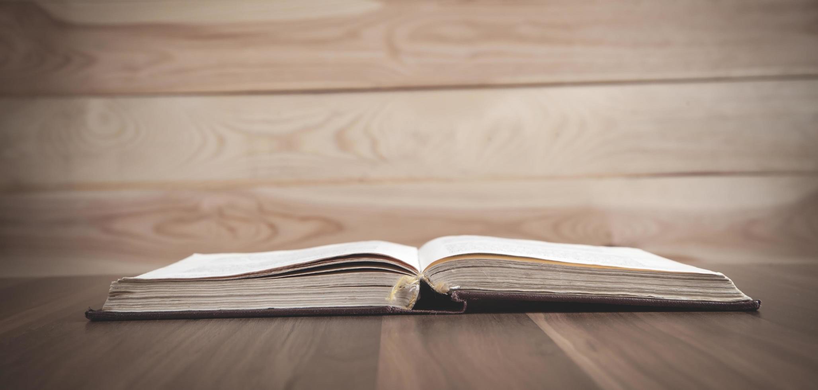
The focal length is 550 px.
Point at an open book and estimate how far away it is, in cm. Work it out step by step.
Position in the image: (414, 270)
Edges: (86, 314), (758, 304)
Apparent span = sqrt((758 - 86)^2 + (314 - 304)^2) = 672 px
Physical span: about 29.5 cm
Depth = focal length * physical span / apparent span = 550 * 29.5 / 672 = 24.1 cm
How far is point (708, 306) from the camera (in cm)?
23.9
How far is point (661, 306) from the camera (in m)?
0.240
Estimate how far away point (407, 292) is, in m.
0.242
